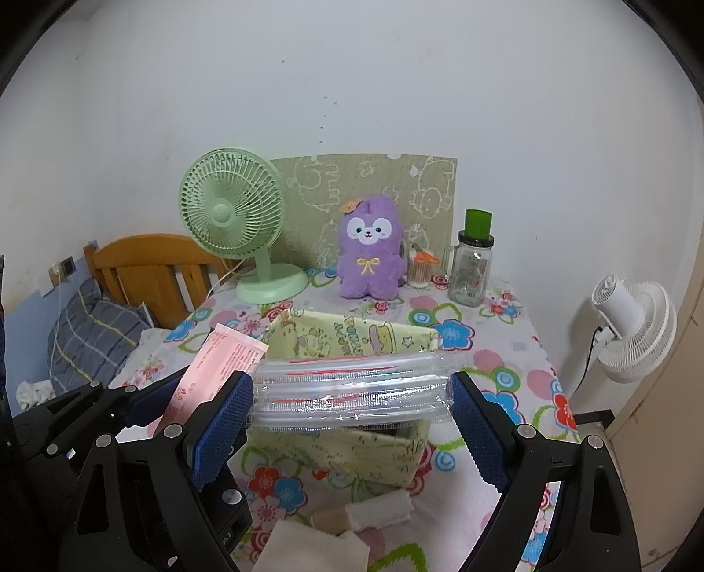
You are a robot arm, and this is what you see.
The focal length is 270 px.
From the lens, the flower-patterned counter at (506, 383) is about 33 cm away.
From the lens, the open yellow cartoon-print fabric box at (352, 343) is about 33 cm away.
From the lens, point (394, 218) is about 54 cm away.
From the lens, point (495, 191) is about 51 cm away.
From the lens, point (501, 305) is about 51 cm away.
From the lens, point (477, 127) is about 45 cm away.
